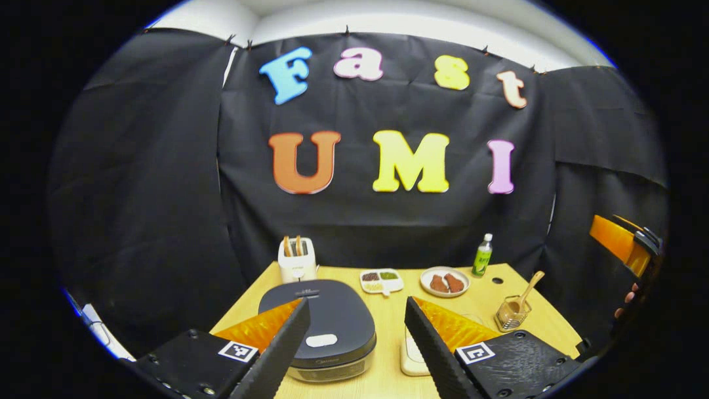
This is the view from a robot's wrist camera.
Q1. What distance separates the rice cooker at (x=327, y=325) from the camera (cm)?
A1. 28.4 centimeters

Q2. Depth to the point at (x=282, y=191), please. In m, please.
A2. 0.875 meters

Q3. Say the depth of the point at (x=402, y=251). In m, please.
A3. 0.899 meters

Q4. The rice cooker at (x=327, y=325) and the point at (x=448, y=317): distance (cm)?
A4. 26.3 centimeters

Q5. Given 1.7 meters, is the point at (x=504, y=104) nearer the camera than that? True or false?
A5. True

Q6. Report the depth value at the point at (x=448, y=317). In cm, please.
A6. 9.6 centimeters

